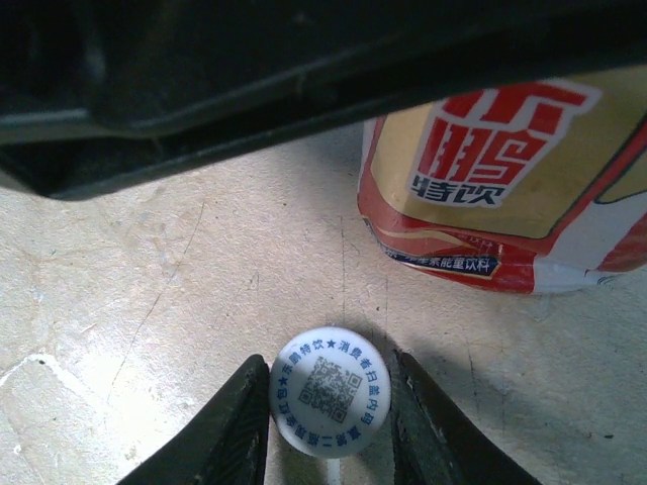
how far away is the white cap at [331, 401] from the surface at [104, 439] ~62 millimetres.
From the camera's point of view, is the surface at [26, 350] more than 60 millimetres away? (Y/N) Y.
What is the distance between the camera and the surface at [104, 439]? ~102 millimetres.
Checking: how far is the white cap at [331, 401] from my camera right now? ~89 millimetres.
